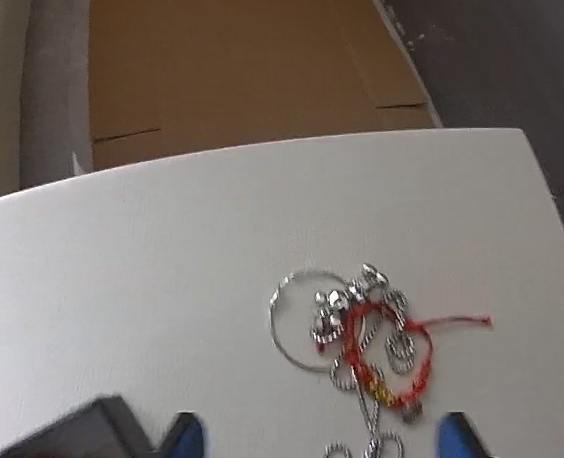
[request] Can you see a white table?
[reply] Yes
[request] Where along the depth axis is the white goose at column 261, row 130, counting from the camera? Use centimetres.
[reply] White goose not found
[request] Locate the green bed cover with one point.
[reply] No green bed cover in this image
